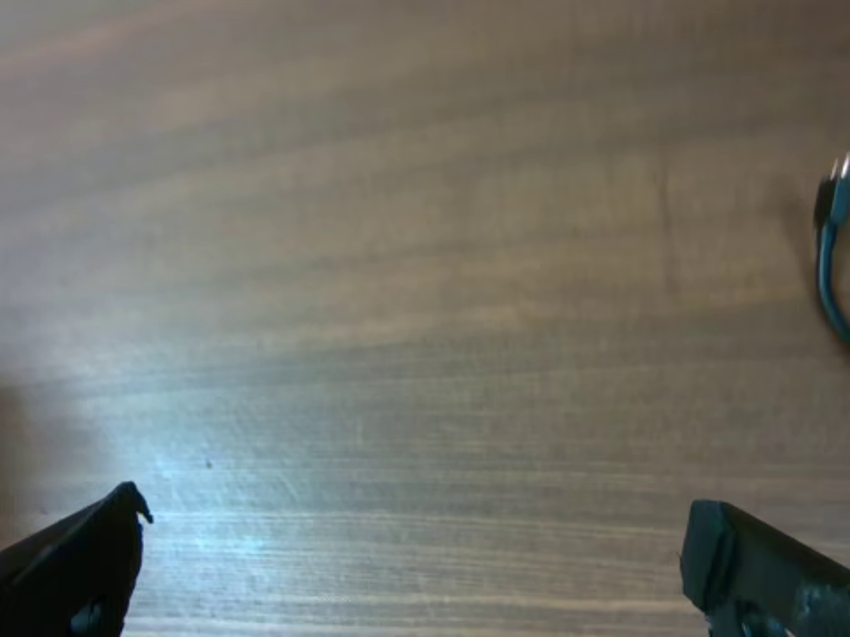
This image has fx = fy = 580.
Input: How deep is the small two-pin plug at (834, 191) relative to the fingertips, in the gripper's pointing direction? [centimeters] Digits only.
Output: 17.5
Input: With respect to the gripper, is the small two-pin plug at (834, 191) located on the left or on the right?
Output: right
